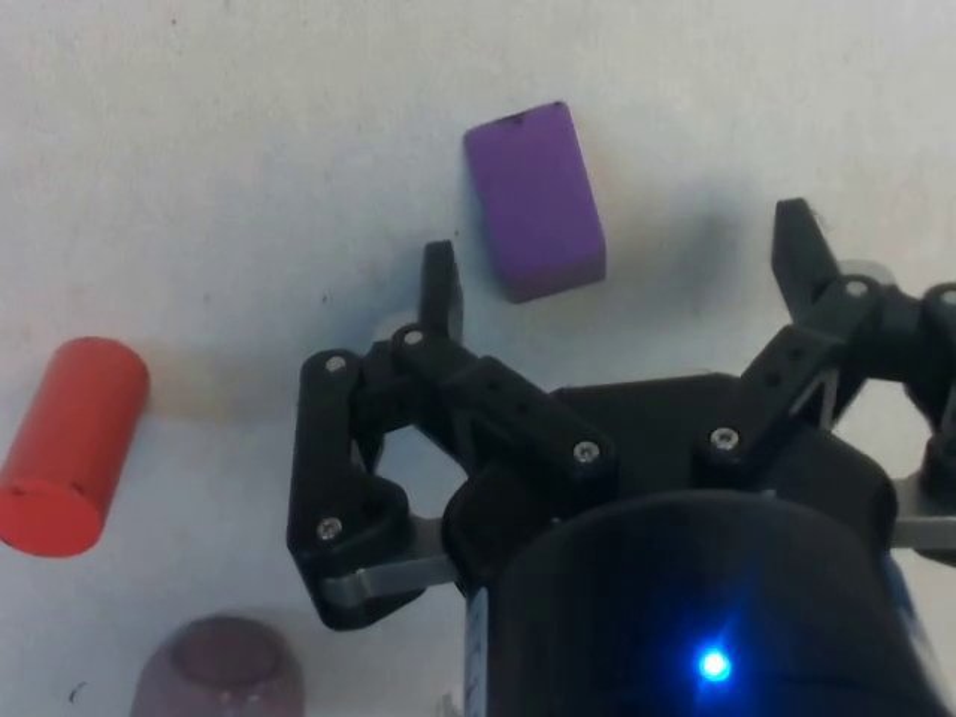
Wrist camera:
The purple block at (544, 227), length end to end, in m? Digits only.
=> 0.052
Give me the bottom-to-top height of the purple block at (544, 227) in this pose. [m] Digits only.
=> 0.028
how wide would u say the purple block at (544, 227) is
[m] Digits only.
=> 0.029
